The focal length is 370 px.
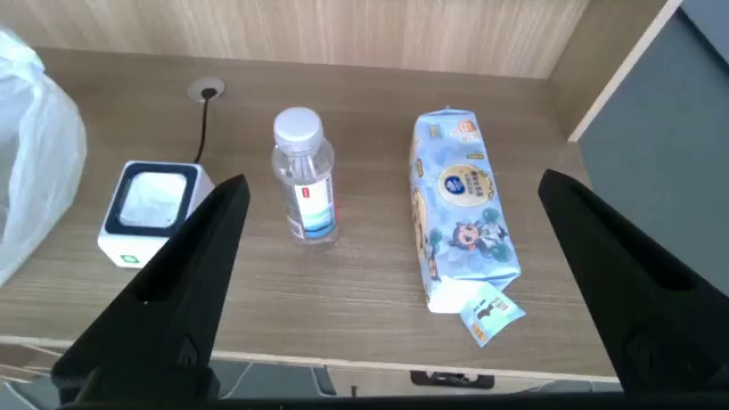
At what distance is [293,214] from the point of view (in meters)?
0.38

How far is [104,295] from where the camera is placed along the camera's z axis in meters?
0.41

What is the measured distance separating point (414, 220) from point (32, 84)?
521 mm

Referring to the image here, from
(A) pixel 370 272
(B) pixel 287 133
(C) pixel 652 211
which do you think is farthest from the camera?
(C) pixel 652 211

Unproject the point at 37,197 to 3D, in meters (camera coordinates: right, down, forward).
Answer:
(-0.394, -0.002, 0.447)

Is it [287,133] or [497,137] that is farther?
[497,137]

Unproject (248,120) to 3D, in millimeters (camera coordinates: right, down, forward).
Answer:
(-170, -120, 558)

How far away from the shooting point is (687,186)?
4.872 ft

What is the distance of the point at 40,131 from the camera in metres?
0.47

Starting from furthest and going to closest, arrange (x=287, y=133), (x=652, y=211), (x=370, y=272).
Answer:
(x=652, y=211) > (x=370, y=272) > (x=287, y=133)

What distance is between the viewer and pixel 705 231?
54.04 inches

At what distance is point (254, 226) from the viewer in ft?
1.52

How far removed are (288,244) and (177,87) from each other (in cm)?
33.8

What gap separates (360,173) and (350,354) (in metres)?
0.23

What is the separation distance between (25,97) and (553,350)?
708 mm

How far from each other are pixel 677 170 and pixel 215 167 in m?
1.82

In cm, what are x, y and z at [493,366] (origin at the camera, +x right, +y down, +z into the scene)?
(13.7, 17.4, 38.4)

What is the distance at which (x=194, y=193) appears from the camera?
43.2 centimetres

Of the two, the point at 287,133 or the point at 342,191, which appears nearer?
the point at 287,133

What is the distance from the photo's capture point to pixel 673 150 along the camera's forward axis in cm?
158.4

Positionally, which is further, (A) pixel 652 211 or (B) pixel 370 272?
(A) pixel 652 211

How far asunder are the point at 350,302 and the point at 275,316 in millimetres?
83

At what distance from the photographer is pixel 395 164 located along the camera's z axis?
1.700 ft
